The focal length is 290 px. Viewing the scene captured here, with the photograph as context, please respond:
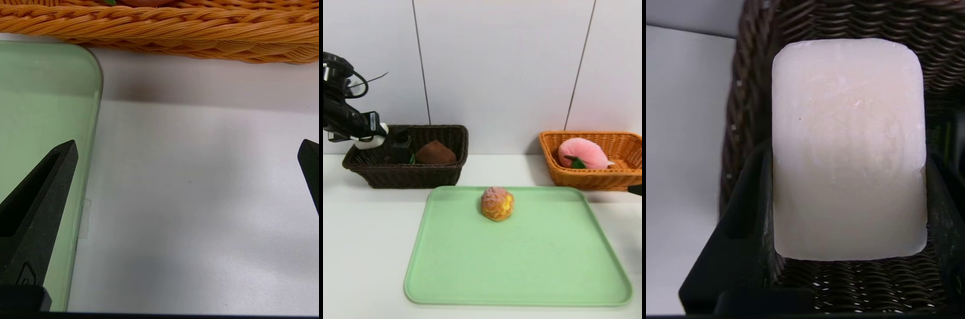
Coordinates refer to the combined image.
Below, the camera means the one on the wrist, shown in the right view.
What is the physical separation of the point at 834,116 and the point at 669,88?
19.4cm

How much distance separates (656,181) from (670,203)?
0.021 metres

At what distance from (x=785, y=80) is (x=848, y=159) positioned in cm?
4.1

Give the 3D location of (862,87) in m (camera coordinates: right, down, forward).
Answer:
(0.023, -0.029, 0.113)

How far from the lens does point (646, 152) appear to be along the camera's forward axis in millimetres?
245

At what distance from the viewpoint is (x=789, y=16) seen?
0.559 feet

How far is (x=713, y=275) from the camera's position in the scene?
0.248 ft

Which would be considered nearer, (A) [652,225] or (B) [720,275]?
(B) [720,275]

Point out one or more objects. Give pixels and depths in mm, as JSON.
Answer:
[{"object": "white soap bar", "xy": [848, 146], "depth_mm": 112}]

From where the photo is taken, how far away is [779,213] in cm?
11.7

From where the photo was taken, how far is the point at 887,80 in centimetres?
11.3

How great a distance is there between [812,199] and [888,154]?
3.5 centimetres

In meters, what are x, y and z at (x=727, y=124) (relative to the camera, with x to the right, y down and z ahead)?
(-0.040, -0.018, 0.150)

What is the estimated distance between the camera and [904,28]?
0.182 meters

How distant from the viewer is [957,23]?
0.563 feet

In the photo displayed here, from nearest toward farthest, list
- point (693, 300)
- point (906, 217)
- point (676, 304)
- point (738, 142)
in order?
1. point (693, 300)
2. point (906, 217)
3. point (738, 142)
4. point (676, 304)

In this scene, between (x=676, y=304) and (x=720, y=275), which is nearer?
(x=720, y=275)

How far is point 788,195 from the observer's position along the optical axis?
0.116 metres
